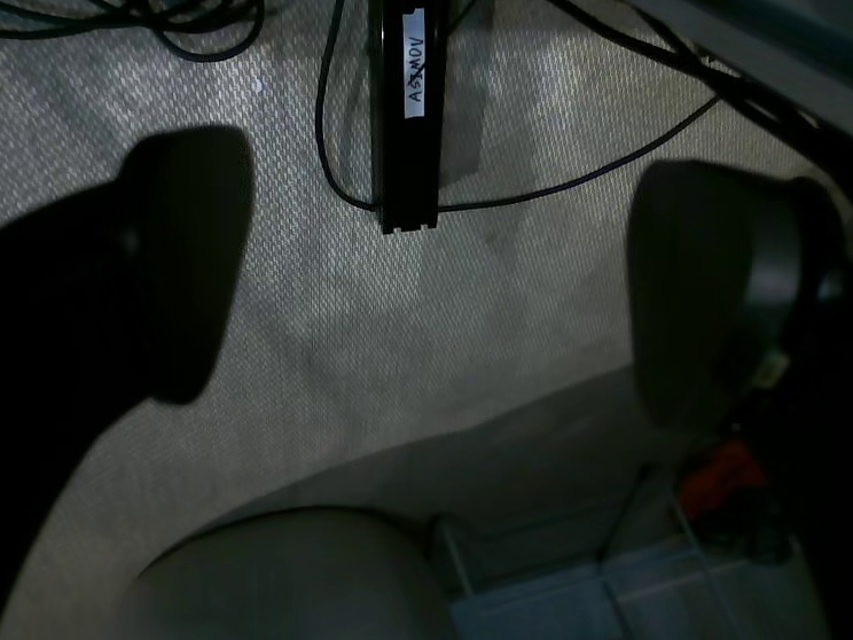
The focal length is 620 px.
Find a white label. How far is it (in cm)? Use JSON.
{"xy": [415, 40], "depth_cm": 60.5}
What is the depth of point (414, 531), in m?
1.366
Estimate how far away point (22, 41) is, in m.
0.556
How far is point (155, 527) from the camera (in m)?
1.056
